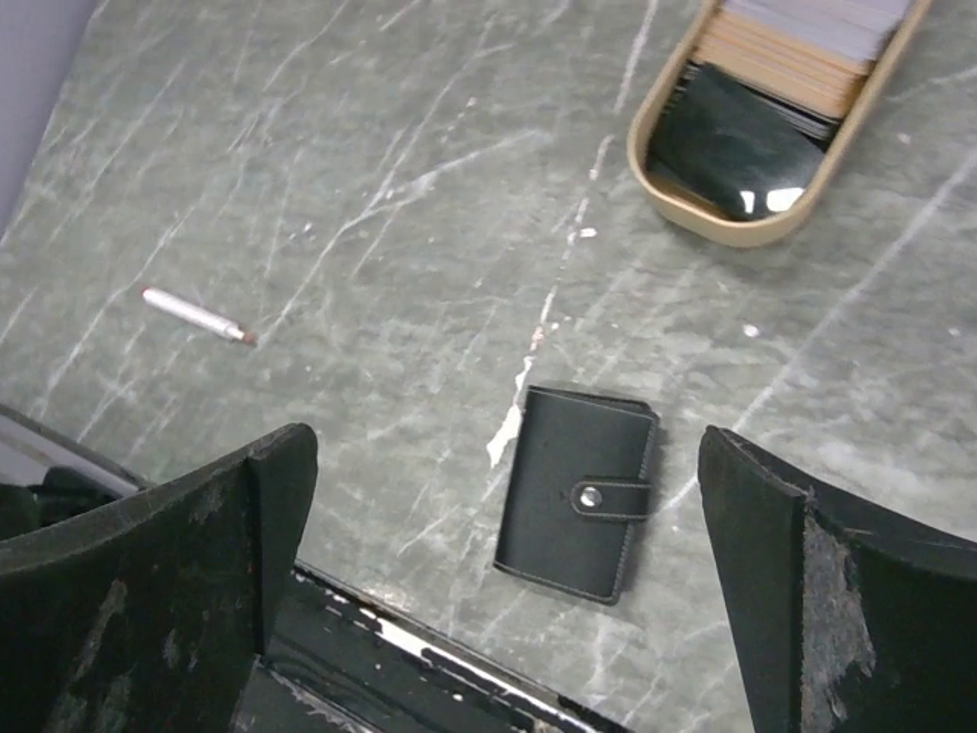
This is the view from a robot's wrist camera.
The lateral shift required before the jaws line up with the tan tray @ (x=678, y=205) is 8.2 centimetres to the right.
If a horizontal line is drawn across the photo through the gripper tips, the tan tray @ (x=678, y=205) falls above it.
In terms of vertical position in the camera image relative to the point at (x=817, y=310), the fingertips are further down.
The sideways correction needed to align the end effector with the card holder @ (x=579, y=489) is 3.1 centimetres to the right.
